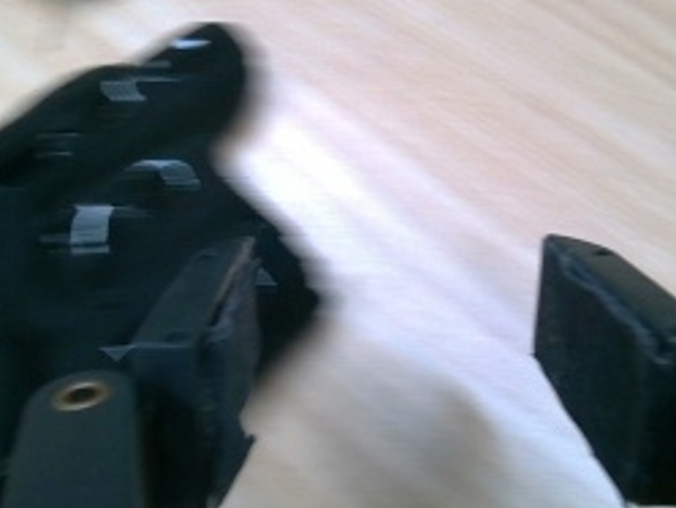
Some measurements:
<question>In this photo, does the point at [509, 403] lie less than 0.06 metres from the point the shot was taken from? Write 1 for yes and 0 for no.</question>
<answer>0</answer>
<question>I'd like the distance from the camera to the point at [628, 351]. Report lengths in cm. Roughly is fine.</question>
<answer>7</answer>
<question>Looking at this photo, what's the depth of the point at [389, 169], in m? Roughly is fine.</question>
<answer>0.16</answer>
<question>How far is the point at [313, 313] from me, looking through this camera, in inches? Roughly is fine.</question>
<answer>5</answer>
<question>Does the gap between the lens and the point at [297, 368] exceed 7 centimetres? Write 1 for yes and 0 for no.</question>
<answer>1</answer>
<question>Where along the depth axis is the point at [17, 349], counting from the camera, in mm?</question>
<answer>116</answer>
